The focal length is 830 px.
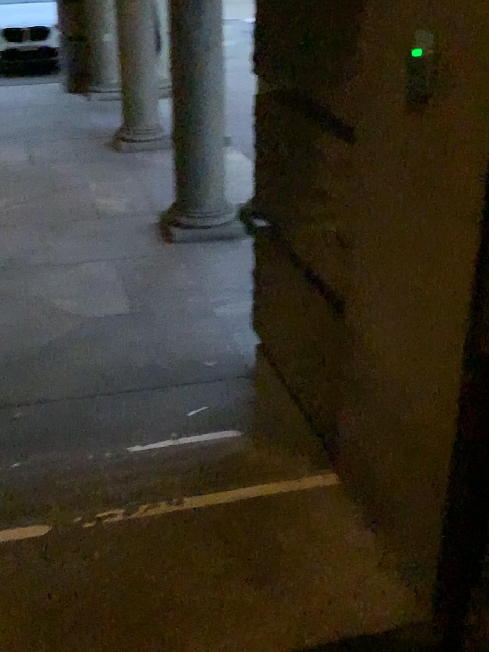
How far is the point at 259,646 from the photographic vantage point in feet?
6.21

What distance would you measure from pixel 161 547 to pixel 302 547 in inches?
14.4

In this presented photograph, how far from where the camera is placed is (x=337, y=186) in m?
2.25

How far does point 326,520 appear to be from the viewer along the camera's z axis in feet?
7.45

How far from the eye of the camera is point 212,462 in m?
3.05

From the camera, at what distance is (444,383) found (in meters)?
1.75

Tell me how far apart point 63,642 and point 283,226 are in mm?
1475

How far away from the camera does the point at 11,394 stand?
4.39 meters

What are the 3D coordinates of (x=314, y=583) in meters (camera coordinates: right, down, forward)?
(0.17, 0.62, 2.05)

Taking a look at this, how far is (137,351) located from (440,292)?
3.35 m

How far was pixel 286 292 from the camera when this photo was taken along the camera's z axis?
9.20ft

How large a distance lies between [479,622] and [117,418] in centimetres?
274

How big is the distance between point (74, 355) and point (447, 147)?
11.7 ft

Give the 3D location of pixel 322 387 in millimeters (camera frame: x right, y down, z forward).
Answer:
(241, 189, 2605)

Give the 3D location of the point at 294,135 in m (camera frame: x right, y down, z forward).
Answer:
(0.16, -0.59, 2.58)

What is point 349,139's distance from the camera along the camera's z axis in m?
2.11

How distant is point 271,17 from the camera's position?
2.59 metres

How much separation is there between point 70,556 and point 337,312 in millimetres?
983
